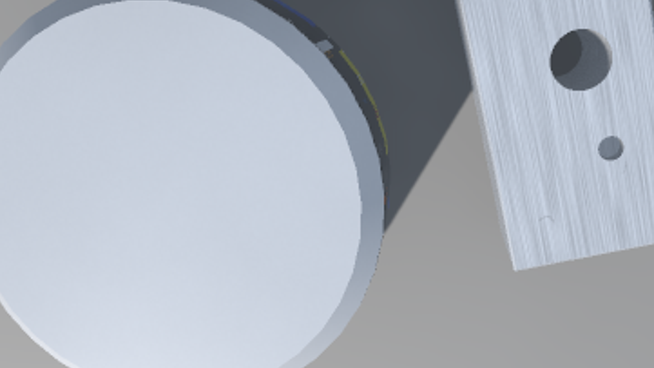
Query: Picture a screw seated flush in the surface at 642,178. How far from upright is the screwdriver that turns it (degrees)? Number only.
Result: 0
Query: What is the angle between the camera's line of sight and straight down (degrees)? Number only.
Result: 14
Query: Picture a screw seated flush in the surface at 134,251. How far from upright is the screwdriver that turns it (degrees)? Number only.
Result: 0
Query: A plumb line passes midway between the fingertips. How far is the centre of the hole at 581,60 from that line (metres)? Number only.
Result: 0.06
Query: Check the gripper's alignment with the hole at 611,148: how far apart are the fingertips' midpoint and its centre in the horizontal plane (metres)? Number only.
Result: 0.05
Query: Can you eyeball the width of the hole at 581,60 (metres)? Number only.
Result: 0.01
